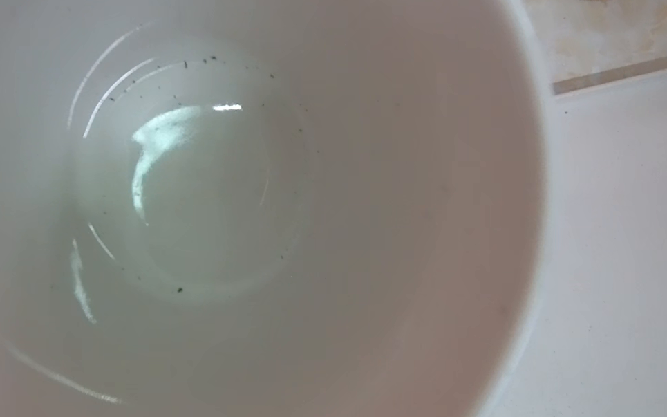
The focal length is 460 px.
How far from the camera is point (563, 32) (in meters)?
0.389

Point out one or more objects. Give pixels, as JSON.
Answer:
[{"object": "lavender mug", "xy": [190, 195]}]

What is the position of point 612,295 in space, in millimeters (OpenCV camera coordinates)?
(179, 52, 371)

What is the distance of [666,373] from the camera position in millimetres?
375

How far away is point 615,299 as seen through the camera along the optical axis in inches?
14.60

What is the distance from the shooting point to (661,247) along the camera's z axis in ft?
1.263

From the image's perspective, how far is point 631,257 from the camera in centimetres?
37.8

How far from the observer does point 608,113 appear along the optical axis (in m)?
0.387

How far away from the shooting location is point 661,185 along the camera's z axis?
0.391 m

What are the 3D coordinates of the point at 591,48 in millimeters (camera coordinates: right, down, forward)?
(185, -115, 394)

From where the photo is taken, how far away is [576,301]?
0.363m
